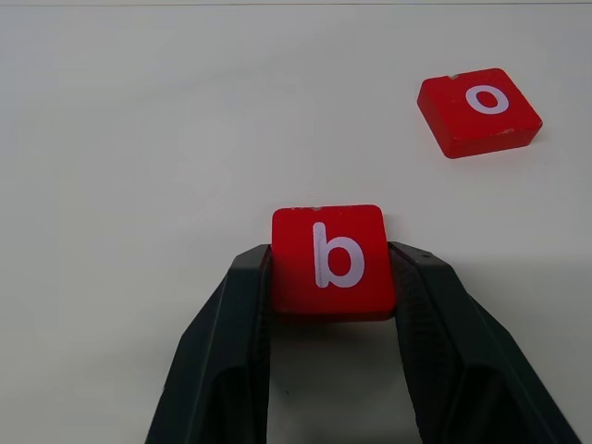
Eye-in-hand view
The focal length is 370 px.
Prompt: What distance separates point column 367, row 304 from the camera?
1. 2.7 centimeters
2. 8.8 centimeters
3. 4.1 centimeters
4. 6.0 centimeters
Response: 2. 8.8 centimeters

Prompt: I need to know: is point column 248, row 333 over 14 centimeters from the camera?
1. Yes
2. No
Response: 2. No

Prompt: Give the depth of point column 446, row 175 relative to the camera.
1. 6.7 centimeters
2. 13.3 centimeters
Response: 2. 13.3 centimeters

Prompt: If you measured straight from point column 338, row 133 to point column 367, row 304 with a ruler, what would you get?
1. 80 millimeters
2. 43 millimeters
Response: 1. 80 millimeters

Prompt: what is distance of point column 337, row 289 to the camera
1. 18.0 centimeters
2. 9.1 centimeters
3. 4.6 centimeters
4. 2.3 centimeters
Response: 2. 9.1 centimeters

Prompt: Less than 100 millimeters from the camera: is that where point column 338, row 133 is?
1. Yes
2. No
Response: 2. No

